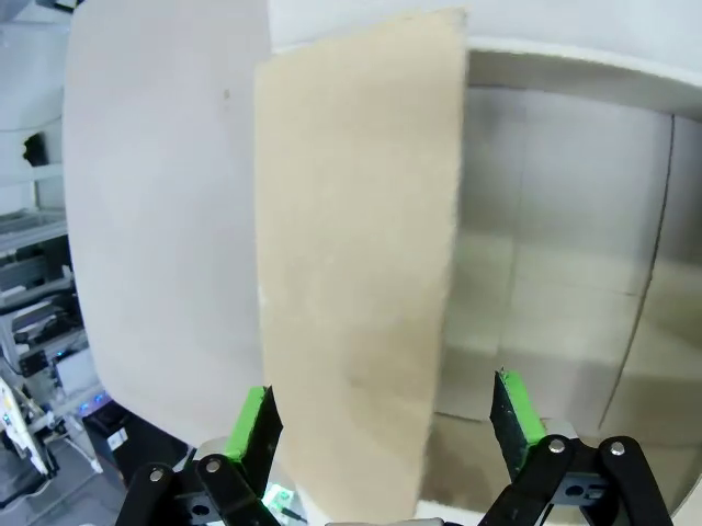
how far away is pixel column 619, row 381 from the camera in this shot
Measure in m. 0.241
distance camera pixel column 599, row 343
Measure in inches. 9.5
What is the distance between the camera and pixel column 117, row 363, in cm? 49.9
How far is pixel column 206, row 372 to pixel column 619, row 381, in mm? 401
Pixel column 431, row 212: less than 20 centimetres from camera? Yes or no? yes
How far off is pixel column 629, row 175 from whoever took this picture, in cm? 20.7
